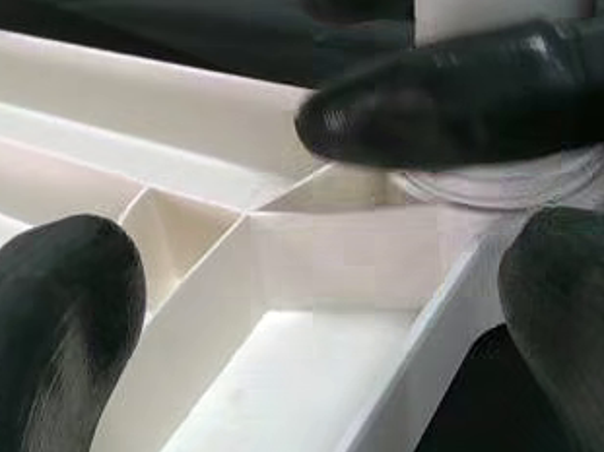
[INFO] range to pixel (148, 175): 22.9 centimetres.
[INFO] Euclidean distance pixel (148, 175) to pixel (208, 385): 7.8 centimetres.
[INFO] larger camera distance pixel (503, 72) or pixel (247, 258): Pixel (247, 258).
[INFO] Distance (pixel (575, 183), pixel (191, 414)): 9.3 centimetres.
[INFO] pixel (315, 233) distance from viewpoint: 17.2 centimetres.
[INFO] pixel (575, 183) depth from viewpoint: 15.8 centimetres.
